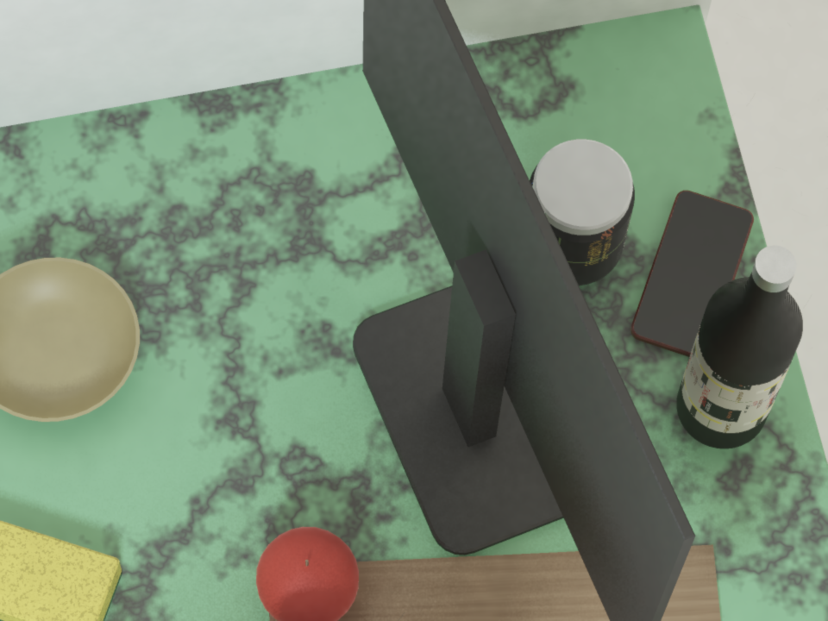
### What's the depth to the monitor at pixel (504, 342) (feet)? Return JSON.
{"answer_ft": 6.6}

### The bottle at pixel (742, 354) is less than 4.9 ft from camera, true? Return JSON.
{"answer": false}

### Taking 10 ft as the threshold, is the jar at pixel (586, 204) beyond it from the camera? Return JSON.
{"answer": false}

